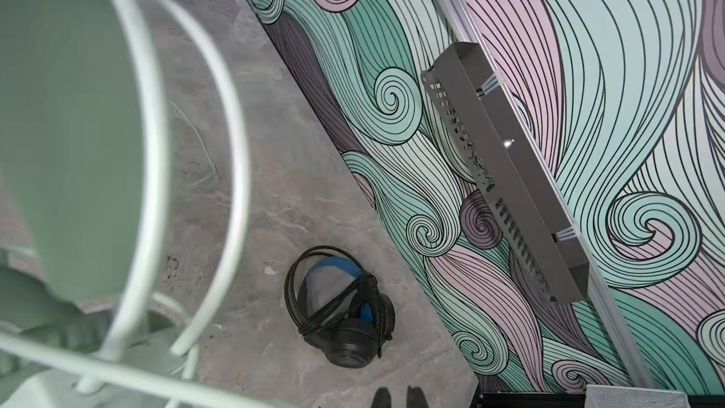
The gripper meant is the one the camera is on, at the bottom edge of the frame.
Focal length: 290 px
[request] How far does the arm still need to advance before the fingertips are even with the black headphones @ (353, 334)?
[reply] 30.6 cm
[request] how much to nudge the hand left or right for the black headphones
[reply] left 7.0 cm
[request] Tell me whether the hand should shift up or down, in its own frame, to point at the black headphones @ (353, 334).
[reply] down
